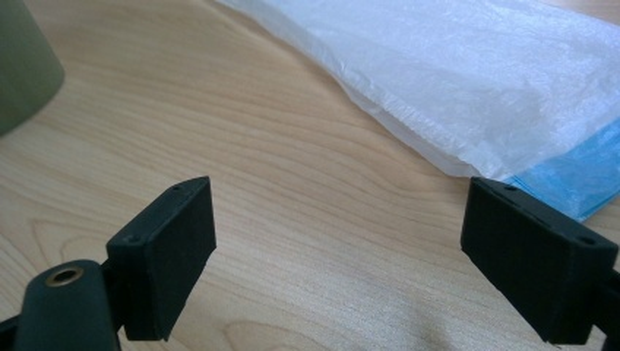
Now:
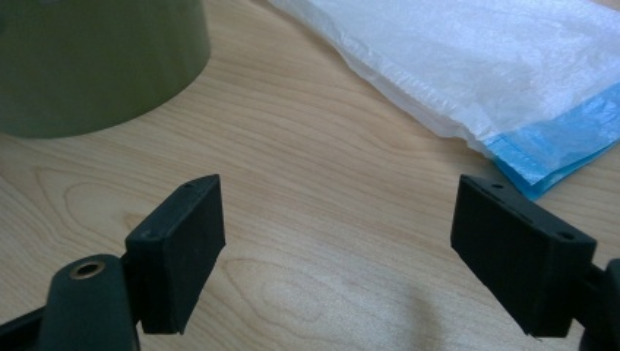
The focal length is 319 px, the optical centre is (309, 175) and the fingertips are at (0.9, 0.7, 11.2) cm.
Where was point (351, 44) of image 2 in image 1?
[351, 76]
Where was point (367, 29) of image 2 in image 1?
[368, 59]
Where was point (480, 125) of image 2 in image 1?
[491, 166]
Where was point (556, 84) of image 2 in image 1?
[567, 111]
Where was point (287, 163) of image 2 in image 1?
[289, 209]
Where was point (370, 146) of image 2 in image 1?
[375, 189]
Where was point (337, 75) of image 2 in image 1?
[338, 108]
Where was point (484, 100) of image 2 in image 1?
[494, 136]
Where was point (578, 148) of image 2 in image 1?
[597, 188]
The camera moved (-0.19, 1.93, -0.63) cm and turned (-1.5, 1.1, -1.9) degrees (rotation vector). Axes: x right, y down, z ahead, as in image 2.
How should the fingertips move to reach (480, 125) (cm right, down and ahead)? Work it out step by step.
Match in image 1: (491, 166)
Lens distortion: small
Without the rotation = (491, 166) rotated by (1.5, -1.1, 1.9) degrees = (483, 164)
Shift in y = 164 − 125 = 39 px
Pixels from centre = 164 − 175 = -11 px
Depth = (focal length × move down − pixels from centre × move ahead) ÷ shift = (319 × 1.93 − (-11) × (-0.63)) ÷ 39 = (615.67 − 6.93) ÷ 39 = 608.74 ÷ 39 = 15.6 cm
Right of the camera = (x − centre x) × depth ÷ focal length = (480 − 309) × 15.6 ÷ 319 = 8.4 cm
Down from the camera = (y − centre y) × depth ÷ focal length = (125 − 175) × 15.6 ÷ 319 = -2.4 cm
Offset = (right, down, depth) − fingertips = (8.4, -2.4, 15.6) − (0.9, 0.7, 11.2) = (7.5, -3.1, 4.4) cm
If I closed now, would that point be between the fingertips? no
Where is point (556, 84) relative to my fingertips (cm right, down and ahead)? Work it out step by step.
Match in image 1: (567, 111)
Lens distortion: small
Without the rotation = (567, 111) rotated by (1.5, -1.1, 1.9) degrees = (560, 112)
Shift in y = 112 − 84 = 28 px
Pixels from centre = 112 − 175 = -63 px
Depth = (focal length × move down − pixels from centre × move ahead) ÷ shift = (319 × 1.93 − (-63) × (-0.63)) ÷ 28 = (615.67 − 39.69) ÷ 28 = 575.98 ÷ 28 = 20.6 cm
Right of the camera ≈ 16.1 cm
Down from the camera ≈ -5.9 cm
Offset = (right, down, depth) − fingertips = (16.1, -5.9, 20.6) − (0.9, 0.7, 11.2) = (15.2, -6.6, 9.4) cm
If I closed now, would that point be between the fingertips? no
